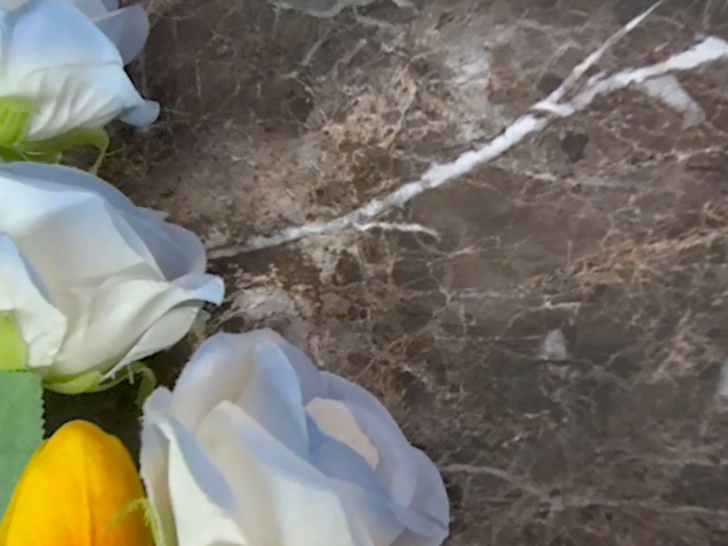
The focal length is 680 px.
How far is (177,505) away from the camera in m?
0.145

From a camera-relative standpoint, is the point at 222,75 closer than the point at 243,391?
No

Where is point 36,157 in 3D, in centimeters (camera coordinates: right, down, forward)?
(-9.3, -2.9, 21.9)

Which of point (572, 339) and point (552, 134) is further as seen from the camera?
point (552, 134)

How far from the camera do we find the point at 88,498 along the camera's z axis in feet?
0.530

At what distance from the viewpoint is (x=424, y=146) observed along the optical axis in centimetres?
21.1

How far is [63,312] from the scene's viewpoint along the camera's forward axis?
17.4 cm

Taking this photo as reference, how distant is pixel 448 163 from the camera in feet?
0.679

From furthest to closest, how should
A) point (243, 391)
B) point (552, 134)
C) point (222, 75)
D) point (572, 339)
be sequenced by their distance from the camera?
point (222, 75), point (552, 134), point (572, 339), point (243, 391)

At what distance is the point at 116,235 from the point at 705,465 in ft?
0.504

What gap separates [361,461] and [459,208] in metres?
0.085

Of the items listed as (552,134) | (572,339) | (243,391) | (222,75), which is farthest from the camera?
(222,75)

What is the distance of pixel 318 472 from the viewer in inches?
5.34

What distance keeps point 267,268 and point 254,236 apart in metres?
0.012

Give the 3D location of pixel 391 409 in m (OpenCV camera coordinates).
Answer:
(0.009, 0.037, 0.188)

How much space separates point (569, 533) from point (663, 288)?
2.60 inches

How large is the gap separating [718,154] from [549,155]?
0.153 feet

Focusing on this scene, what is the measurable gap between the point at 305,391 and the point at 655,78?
132mm

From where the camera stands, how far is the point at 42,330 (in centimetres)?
17.6

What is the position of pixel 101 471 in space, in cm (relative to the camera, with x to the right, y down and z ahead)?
(-6.1, 4.5, 16.6)

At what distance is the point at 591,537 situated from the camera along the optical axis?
160mm

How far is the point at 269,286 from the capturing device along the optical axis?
21.3 cm

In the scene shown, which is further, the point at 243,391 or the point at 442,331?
the point at 442,331
